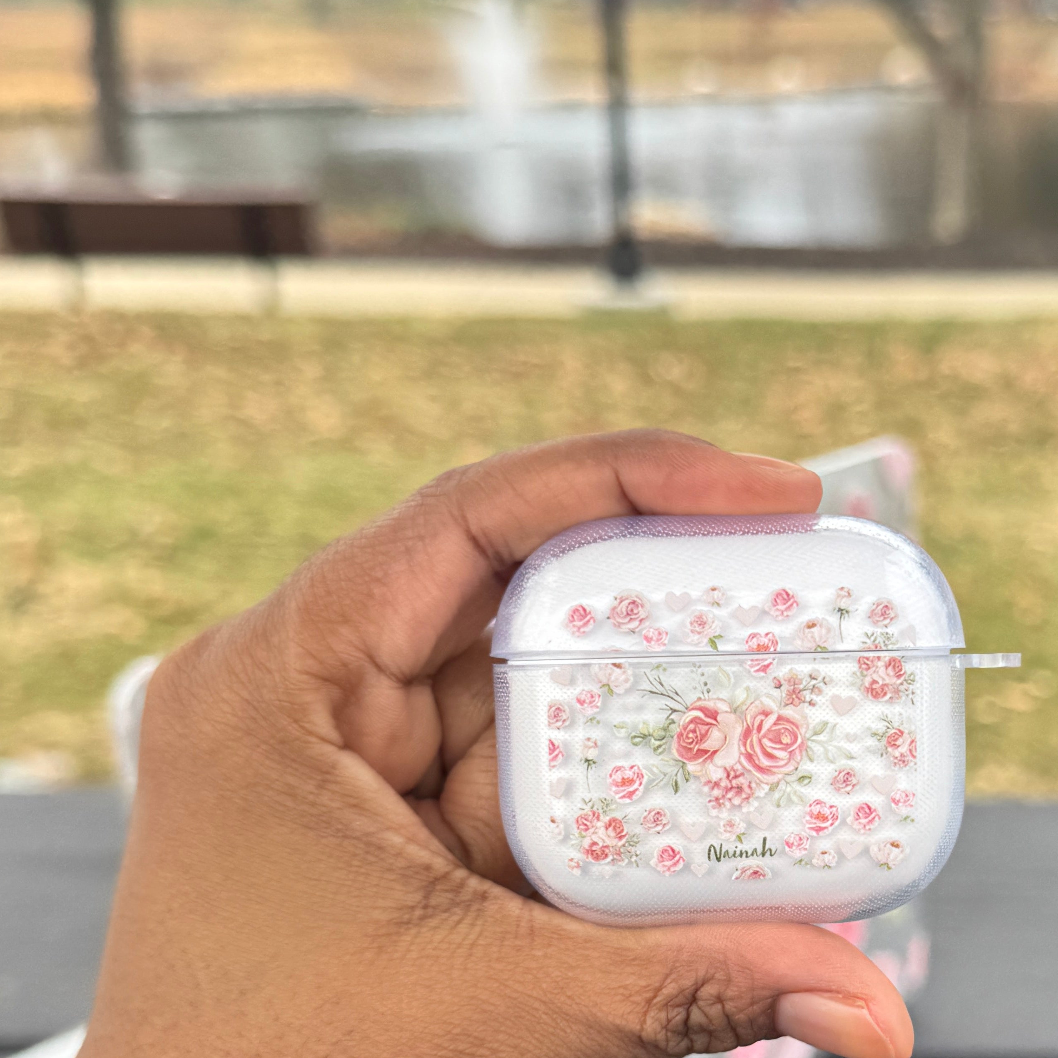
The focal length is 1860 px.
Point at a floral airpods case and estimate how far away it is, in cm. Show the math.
Position in the image: (730, 720)
Endpoints: (498, 720), (1016, 658)
Apparent size = sqrt((1016 - 498)^2 + (720 - 658)^2) = 522 px
Real size ≈ 6.9 cm
Depth = focal length * real size / apparent size = 1860 * 6.9 / 522 = 24.6 cm
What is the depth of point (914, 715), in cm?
24.6
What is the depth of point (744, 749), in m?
0.246
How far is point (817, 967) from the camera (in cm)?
24.3
